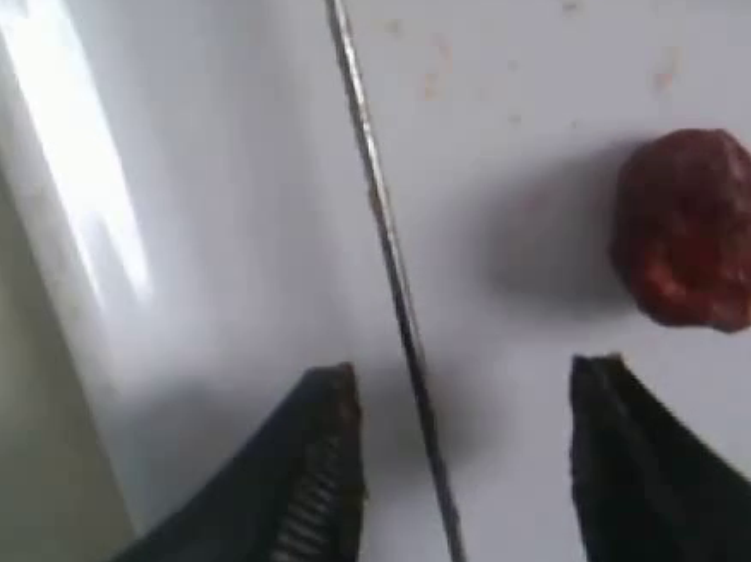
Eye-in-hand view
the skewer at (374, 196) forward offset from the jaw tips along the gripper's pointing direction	2.1cm
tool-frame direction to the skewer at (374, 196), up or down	Up
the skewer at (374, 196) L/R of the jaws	Left
